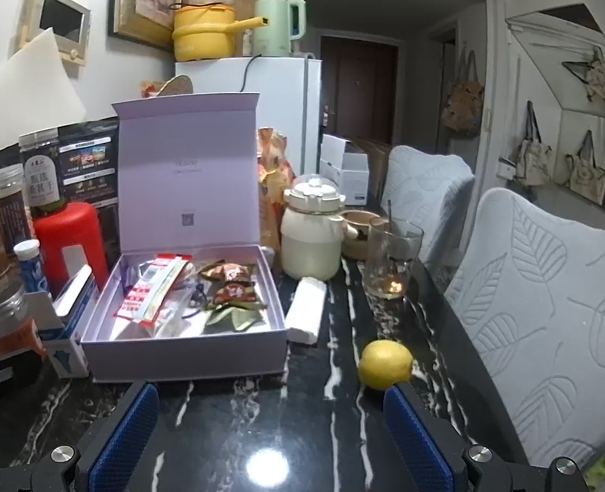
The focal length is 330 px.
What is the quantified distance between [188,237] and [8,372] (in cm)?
40.9

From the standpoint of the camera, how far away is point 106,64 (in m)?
0.70

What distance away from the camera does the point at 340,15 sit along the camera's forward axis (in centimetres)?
281.2

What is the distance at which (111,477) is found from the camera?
6.5cm

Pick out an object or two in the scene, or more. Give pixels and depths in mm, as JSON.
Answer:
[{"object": "white rolled pack", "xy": [306, 309], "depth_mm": 429}, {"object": "lemon", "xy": [385, 363], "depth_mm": 310}]

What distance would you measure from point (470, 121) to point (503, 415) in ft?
7.04

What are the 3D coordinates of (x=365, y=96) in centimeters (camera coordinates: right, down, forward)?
(77.8, -182.3, 370.9)

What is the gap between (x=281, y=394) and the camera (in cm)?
31.9

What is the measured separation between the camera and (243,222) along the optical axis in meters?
0.51

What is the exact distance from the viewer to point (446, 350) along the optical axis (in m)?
0.40

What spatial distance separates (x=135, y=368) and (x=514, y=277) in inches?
20.60

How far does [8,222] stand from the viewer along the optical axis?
0.27 m

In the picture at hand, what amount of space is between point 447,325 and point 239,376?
0.31 meters

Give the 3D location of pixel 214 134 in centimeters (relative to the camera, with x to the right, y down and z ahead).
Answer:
(-13.4, -18.0, 49.7)

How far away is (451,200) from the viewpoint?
61.4cm

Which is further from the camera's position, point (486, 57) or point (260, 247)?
point (486, 57)

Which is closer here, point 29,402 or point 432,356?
point 29,402

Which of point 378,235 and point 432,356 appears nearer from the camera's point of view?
point 432,356
